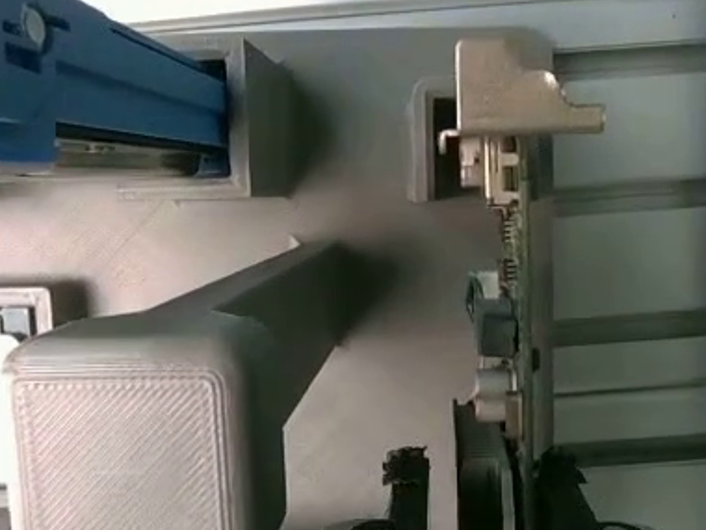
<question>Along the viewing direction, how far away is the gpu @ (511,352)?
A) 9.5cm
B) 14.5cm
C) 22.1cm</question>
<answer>B)</answer>
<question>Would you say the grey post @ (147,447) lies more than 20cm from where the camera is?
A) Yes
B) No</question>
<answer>B)</answer>
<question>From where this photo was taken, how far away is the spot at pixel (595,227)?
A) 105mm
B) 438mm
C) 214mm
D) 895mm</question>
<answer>C)</answer>
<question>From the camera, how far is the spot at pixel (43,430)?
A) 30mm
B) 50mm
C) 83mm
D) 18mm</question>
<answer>C)</answer>
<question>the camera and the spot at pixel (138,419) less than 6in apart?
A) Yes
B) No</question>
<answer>A)</answer>
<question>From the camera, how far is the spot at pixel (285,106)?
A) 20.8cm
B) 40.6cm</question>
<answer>A)</answer>
